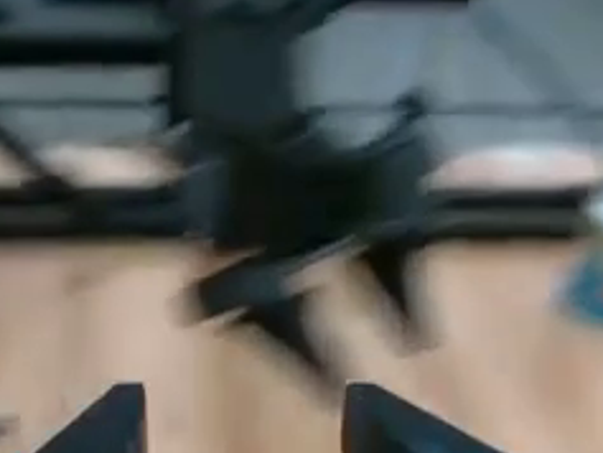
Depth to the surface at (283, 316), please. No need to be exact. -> That's 44 centimeters.
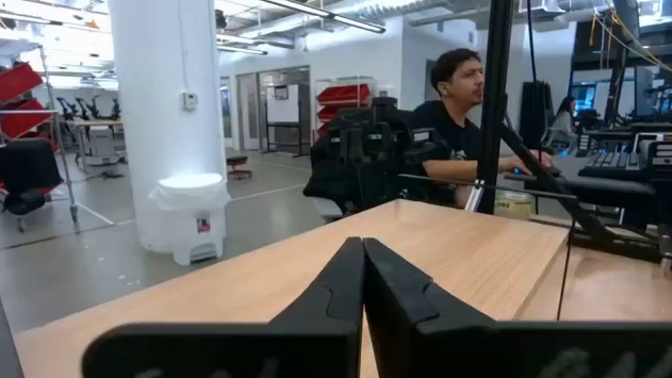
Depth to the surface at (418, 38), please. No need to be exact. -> That's 464 centimeters.
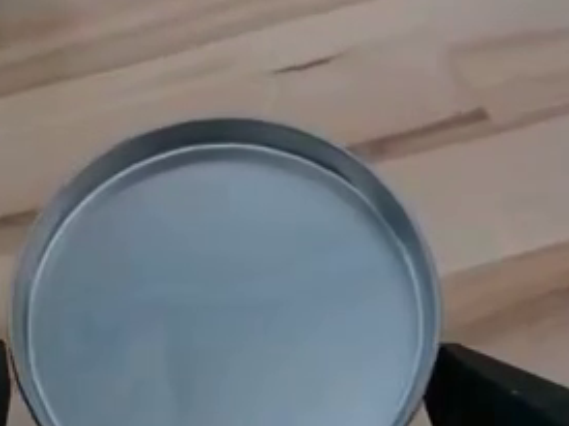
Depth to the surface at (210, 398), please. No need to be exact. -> That's 10 centimeters.
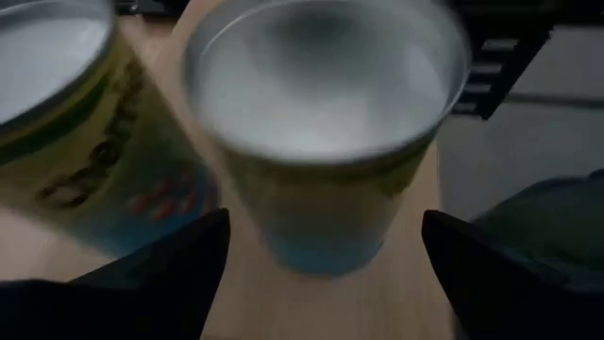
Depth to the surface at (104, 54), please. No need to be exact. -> That's 8 centimeters.
